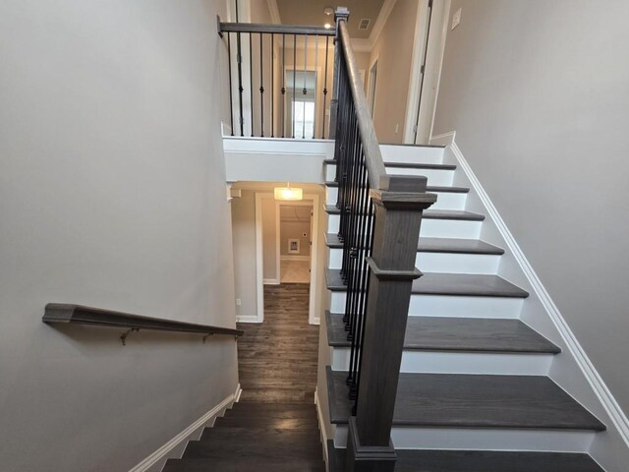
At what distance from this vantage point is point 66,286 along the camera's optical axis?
0.88 meters

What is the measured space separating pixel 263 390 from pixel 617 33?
13.4 ft

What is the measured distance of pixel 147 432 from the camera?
1382 mm

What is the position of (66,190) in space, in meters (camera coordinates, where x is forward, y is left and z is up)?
(0.86, 0.77, 0.14)

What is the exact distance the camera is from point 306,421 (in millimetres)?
2301

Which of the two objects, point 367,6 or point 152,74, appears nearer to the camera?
point 152,74

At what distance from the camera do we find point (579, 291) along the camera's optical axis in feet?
4.07

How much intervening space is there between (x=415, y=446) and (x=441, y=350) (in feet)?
1.34

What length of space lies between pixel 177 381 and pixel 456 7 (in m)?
3.78

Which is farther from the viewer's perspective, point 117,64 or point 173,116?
point 173,116

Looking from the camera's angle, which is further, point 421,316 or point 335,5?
point 335,5

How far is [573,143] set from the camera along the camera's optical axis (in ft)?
4.36

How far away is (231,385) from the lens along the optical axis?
2904mm

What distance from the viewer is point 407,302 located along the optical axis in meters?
0.74

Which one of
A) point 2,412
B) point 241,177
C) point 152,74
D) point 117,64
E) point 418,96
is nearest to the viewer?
point 2,412

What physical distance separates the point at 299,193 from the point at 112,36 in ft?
8.56

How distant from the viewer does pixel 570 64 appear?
54.3 inches

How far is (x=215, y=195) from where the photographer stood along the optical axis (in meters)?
2.28

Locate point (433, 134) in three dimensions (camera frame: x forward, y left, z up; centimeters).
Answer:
(289, -125, 106)

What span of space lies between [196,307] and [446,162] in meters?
2.39

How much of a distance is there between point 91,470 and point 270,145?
7.24 ft

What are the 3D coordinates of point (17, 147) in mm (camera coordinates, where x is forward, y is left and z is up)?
(707, 758, 227)

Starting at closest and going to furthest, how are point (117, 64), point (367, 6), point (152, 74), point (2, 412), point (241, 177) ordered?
1. point (2, 412)
2. point (117, 64)
3. point (152, 74)
4. point (241, 177)
5. point (367, 6)
